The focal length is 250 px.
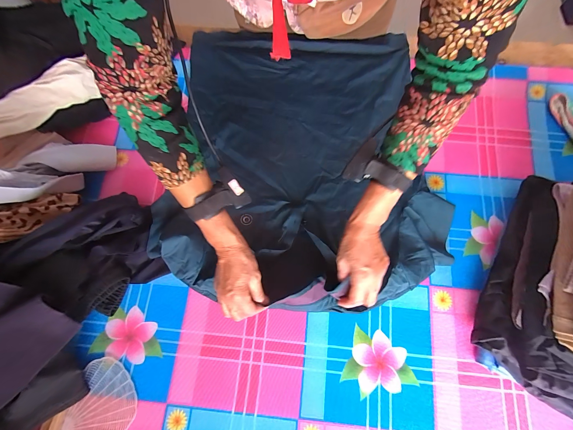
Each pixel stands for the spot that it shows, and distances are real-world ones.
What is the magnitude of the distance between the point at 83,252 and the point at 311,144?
50.1cm

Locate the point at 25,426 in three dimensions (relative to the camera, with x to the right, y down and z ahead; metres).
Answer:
(-0.410, 0.333, 0.391)

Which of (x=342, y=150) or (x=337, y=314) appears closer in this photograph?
(x=337, y=314)

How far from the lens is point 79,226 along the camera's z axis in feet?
1.354

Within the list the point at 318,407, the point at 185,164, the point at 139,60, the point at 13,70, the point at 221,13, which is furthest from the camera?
the point at 221,13

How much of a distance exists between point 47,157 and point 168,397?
20.27 inches

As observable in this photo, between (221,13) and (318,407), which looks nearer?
(318,407)

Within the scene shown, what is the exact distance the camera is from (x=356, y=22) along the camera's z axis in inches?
19.55

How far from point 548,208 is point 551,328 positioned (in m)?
0.214

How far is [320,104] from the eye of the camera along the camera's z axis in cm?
60.0

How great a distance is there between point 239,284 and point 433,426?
0.423 meters

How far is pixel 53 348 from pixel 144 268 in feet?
0.551

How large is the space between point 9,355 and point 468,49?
689 millimetres

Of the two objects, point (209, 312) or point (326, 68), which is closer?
point (209, 312)

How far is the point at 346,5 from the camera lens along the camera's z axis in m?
0.458

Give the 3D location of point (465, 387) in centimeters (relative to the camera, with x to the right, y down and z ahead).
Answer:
(32.1, 31.1, 44.7)

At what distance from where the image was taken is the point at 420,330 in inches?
18.67

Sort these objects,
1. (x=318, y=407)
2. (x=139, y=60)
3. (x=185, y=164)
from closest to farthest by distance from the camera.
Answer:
(x=139, y=60) < (x=185, y=164) < (x=318, y=407)

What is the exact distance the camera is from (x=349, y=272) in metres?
0.404

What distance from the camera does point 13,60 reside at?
0.501 metres

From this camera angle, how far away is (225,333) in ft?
1.565

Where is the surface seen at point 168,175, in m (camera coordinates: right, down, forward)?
(-0.157, -0.053, 0.333)

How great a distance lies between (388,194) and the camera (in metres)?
0.362
